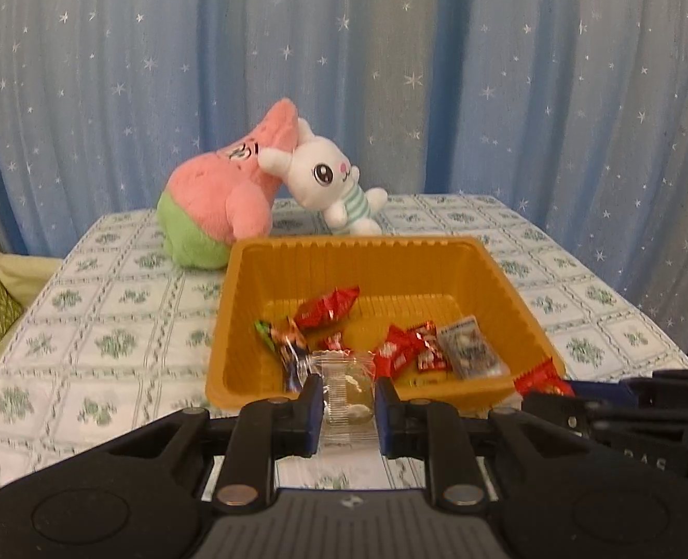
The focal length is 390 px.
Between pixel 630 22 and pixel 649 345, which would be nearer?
pixel 649 345

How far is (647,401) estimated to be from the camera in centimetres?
15.7

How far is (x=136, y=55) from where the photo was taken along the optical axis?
636 millimetres

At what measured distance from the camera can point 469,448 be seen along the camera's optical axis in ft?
0.242

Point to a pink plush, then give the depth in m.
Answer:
(227, 195), 0.419 m

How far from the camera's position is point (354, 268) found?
0.412 m

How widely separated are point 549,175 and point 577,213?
0.119 meters

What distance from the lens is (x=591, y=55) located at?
604 millimetres

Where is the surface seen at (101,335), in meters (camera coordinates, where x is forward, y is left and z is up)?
(0.352, 0.258, -0.058)

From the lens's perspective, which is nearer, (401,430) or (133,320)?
(401,430)

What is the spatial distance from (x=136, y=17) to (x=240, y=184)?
569 millimetres

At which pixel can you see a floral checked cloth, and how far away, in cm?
(102, 336), 35.2 cm

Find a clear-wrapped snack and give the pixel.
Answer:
(344, 393)

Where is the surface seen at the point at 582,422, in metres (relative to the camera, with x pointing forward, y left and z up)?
(0.148, -0.112, -0.067)

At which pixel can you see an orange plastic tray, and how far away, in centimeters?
(310,268), 40.6 centimeters

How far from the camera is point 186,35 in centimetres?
64.5

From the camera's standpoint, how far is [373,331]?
38.4 cm

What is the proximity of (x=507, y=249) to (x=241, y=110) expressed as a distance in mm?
595

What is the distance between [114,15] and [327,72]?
502 millimetres

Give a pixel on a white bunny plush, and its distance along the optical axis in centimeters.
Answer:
(331, 180), 47.7 centimeters

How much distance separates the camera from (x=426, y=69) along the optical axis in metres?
0.597

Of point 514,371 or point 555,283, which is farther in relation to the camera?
point 555,283
